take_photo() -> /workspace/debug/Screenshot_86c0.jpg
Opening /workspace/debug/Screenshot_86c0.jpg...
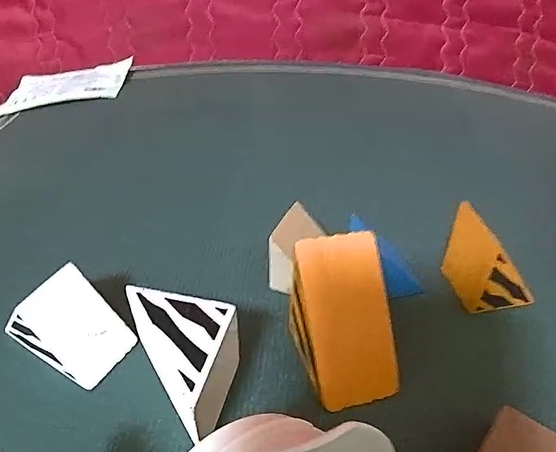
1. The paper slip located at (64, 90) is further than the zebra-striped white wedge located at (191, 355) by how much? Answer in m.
0.303
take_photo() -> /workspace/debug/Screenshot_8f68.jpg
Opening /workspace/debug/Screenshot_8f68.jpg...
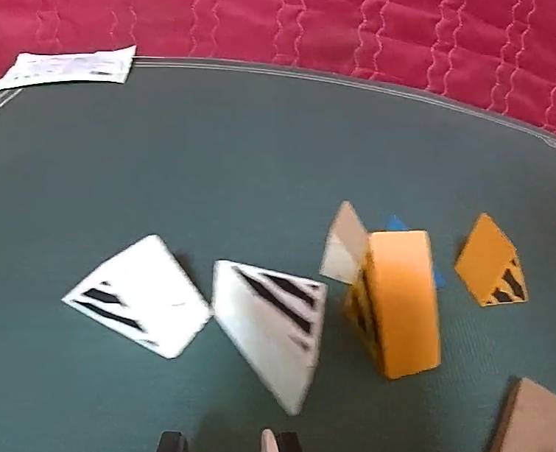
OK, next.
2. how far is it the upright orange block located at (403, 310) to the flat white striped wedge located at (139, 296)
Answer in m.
0.104
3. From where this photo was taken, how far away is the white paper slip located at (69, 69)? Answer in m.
0.430
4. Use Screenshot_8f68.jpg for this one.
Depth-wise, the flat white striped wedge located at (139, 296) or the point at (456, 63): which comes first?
flat white striped wedge located at (139, 296)
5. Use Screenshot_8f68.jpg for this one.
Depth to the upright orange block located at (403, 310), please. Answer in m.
0.178
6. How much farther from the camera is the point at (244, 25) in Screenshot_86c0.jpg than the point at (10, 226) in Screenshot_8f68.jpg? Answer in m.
0.277
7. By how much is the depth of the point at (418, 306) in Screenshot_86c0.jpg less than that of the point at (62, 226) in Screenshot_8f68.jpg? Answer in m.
0.032
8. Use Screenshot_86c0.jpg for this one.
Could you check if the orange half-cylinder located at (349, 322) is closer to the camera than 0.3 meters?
yes
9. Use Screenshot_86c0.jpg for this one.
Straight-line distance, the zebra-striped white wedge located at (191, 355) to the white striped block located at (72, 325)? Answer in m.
0.056
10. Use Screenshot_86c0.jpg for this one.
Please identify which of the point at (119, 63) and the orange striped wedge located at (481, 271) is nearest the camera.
orange striped wedge located at (481, 271)
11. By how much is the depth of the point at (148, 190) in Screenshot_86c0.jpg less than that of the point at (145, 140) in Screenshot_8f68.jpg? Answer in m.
0.050
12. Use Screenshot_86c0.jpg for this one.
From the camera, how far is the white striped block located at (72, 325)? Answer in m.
0.152
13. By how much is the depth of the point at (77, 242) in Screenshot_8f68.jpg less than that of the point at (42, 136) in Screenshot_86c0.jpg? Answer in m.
0.136
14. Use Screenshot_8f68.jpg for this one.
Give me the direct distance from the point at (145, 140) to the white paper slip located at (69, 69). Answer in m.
0.202
